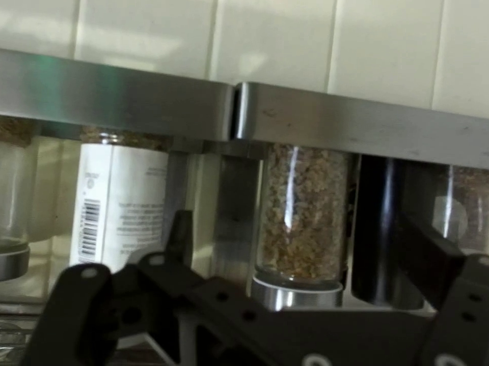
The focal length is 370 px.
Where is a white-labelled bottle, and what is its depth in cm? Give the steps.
Position in the image: (116, 197)
Endpoints: (75, 197), (164, 205)
Span in pixels = sqrt((164 - 75)**2 + (205 - 197)**2) = 89 px
Physical span ~ 3.9 cm
Depth = focal length * physical span / span in pixels = 370 * 3.9 / 89 = 16.2 cm
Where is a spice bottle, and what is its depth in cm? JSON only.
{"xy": [300, 213], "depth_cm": 16.9}
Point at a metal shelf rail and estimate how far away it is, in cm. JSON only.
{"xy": [382, 127], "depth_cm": 17.0}
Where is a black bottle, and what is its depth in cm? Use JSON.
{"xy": [379, 229], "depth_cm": 20.7}
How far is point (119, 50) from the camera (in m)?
0.230
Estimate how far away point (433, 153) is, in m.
0.175
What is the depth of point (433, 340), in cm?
7.5
